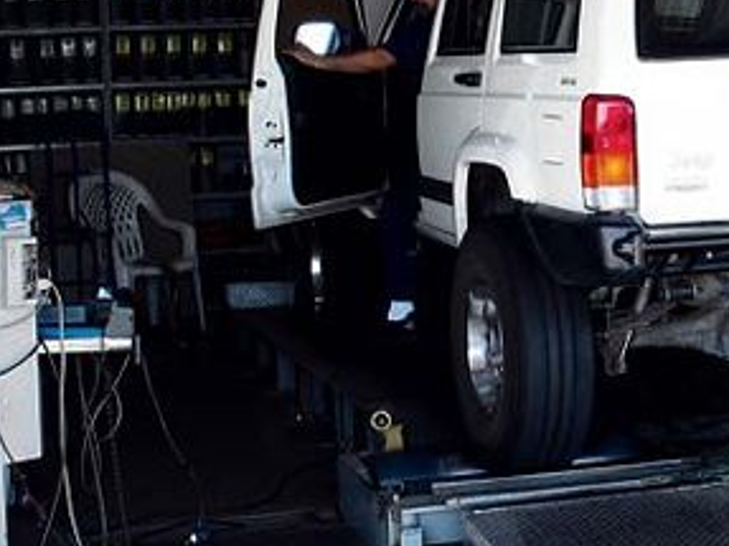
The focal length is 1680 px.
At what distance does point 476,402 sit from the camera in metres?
5.94

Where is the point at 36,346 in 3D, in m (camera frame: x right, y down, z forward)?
(-1.01, 0.23, 5.26)

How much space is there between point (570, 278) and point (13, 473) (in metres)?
2.27

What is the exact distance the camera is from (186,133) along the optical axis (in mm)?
11828

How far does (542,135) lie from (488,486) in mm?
1157

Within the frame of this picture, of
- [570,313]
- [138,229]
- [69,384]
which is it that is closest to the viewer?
[570,313]

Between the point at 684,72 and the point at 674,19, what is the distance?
0.23 meters

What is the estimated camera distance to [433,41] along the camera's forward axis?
22.5ft

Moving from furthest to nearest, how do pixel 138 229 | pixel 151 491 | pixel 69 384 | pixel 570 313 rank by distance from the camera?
pixel 138 229 → pixel 69 384 → pixel 151 491 → pixel 570 313

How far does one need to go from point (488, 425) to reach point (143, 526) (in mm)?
1478

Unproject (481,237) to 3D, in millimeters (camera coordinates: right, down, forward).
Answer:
(403, -123, 5775)

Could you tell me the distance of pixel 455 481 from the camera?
558 centimetres

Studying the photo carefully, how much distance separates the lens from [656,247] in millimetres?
4984

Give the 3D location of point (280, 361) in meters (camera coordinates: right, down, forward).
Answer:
(-0.43, 0.45, 8.67)

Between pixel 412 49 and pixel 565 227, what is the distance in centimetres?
225

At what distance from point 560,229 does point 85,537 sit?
2113 mm

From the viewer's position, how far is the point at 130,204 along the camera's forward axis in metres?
10.9

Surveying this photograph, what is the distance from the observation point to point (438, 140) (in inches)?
262

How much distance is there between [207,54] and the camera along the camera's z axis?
466 inches

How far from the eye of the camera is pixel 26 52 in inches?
458

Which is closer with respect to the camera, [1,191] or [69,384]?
[1,191]

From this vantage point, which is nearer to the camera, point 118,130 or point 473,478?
point 473,478

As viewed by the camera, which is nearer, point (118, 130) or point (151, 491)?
point (151, 491)
